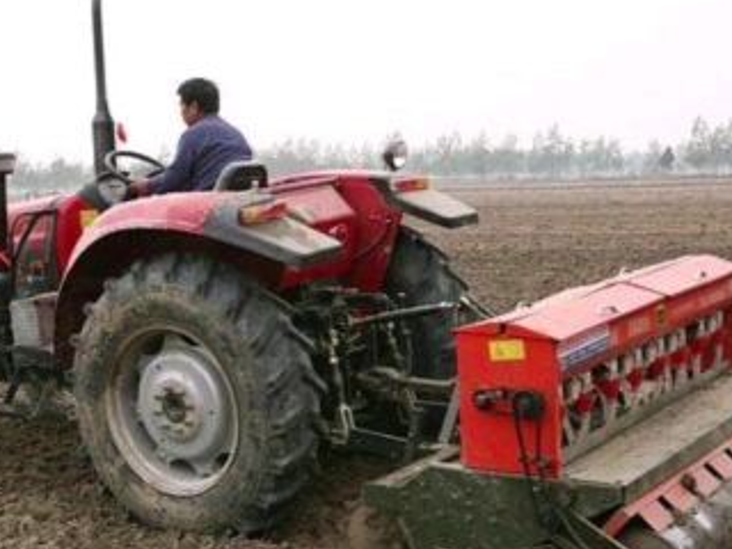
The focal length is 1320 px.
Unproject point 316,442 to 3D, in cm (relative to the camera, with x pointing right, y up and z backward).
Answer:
(-17, -58, -450)

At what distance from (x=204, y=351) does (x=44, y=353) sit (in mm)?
1075

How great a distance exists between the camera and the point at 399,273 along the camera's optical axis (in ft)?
18.1

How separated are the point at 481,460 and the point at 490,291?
832 cm

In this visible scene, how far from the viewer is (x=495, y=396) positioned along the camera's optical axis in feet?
13.1

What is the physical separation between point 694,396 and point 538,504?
1.47 metres

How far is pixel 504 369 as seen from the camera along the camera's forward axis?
399 cm

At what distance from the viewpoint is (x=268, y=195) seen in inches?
179

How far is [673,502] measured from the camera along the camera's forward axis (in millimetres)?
4060

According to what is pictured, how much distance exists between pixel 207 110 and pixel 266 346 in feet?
4.29

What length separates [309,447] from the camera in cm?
445

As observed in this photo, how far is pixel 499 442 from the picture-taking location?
13.0ft

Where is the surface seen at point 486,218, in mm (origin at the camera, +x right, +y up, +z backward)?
(2550, 1192, -28404)

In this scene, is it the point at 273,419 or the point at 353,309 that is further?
the point at 353,309

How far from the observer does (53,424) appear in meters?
6.59

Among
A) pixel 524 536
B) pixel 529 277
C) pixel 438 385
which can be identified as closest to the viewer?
pixel 524 536

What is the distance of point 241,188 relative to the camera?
494cm

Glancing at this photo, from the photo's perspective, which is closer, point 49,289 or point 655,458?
point 655,458

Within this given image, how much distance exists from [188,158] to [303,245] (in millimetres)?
1023

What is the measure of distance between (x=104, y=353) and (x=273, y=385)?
0.78m

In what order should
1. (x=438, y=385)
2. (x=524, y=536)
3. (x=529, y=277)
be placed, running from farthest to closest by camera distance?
1. (x=529, y=277)
2. (x=438, y=385)
3. (x=524, y=536)

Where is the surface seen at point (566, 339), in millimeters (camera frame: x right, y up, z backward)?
(596, -195, -3981)

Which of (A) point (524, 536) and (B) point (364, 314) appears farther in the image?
(B) point (364, 314)
